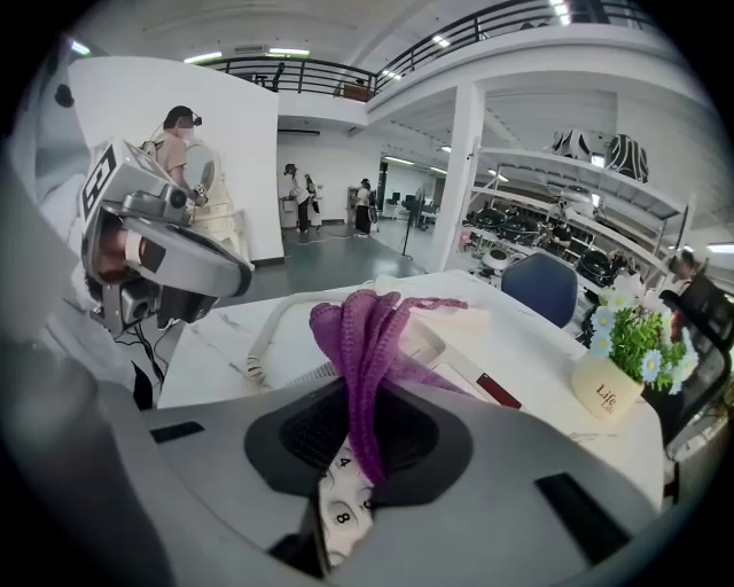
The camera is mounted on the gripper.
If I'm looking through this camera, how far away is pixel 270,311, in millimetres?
273 millimetres
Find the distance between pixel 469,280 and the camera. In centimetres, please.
45.2 centimetres
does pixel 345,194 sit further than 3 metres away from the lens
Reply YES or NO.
YES
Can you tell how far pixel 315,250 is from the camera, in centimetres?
284.8 centimetres
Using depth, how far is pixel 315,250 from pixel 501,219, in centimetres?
266.9 centimetres
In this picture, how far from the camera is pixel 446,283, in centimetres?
42.0 centimetres
